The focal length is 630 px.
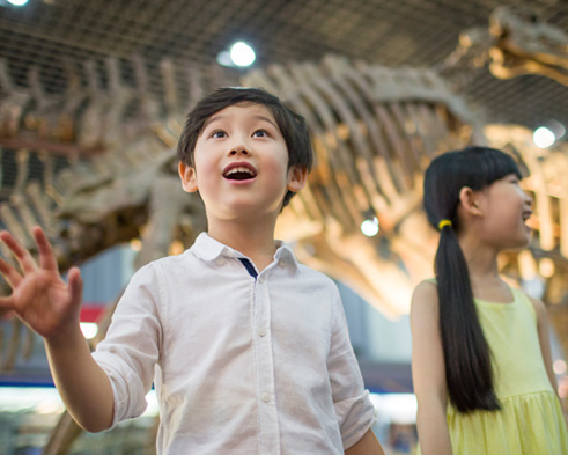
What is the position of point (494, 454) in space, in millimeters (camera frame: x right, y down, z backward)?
(329, 354, -979)

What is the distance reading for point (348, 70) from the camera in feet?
9.61

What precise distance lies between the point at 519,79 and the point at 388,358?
3914 millimetres

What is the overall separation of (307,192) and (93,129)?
96 cm

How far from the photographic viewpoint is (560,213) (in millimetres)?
3228

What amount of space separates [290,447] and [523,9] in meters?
2.87

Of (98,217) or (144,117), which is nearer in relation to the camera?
(98,217)

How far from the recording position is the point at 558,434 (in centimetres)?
101

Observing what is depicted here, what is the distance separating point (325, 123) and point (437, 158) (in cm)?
150

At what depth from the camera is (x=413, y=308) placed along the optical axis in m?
1.06

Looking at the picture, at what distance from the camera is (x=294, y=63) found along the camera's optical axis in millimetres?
3240

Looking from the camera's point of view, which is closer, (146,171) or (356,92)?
(146,171)

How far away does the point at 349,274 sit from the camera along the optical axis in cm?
322

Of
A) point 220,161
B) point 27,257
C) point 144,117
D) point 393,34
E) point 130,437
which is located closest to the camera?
point 27,257

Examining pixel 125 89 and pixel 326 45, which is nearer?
pixel 125 89

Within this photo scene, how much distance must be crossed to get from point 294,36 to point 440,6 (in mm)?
742

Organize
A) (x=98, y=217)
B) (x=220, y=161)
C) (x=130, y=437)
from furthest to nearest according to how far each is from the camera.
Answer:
(x=130, y=437) > (x=98, y=217) > (x=220, y=161)

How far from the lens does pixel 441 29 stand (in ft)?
10.8

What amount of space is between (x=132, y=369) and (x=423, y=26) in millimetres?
2952

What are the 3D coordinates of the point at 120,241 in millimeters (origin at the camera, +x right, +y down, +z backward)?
(-620, 53, -2394)

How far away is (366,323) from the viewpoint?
7.15 metres

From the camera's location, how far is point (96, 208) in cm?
223

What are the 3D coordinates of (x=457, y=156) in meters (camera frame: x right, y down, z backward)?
(0.33, -0.13, -1.20)
